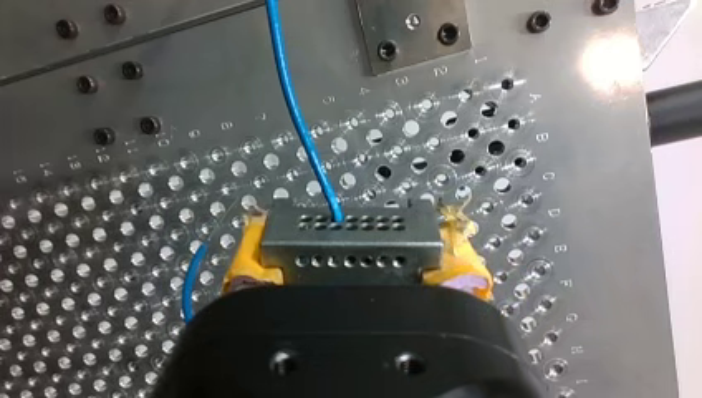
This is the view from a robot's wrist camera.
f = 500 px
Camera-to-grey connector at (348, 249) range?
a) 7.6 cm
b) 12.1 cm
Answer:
b
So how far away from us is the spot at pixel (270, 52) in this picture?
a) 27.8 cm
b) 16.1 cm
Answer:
a
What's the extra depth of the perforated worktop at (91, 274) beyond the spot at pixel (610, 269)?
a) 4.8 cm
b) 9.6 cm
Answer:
a
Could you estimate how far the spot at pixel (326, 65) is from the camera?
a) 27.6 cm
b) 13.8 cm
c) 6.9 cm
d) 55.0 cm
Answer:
a
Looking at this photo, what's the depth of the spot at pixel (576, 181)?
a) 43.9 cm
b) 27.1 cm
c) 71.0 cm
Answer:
b
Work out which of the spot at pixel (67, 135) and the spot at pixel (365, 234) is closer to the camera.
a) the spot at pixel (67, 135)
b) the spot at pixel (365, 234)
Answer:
b
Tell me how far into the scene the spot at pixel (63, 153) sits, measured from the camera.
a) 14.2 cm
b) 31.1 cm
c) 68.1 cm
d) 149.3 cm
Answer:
b
